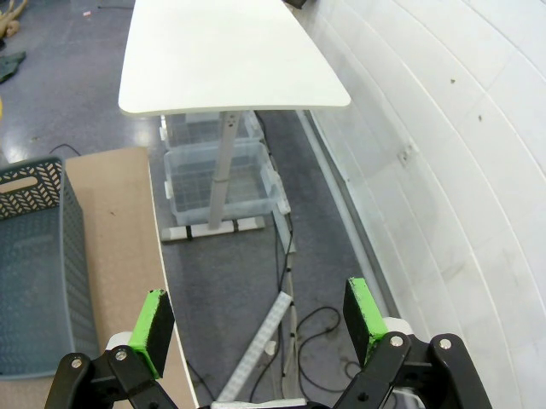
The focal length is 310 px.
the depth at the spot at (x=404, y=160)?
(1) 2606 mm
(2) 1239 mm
(2)
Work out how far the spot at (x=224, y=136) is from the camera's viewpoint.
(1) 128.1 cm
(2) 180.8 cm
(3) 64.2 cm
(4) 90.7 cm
(4)
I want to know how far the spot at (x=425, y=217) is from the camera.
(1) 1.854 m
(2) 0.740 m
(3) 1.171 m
(3)
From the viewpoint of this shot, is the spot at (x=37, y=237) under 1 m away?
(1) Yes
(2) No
(1)
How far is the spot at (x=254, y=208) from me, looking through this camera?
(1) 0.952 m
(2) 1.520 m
(2)
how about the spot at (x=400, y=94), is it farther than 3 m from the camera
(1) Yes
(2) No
(2)
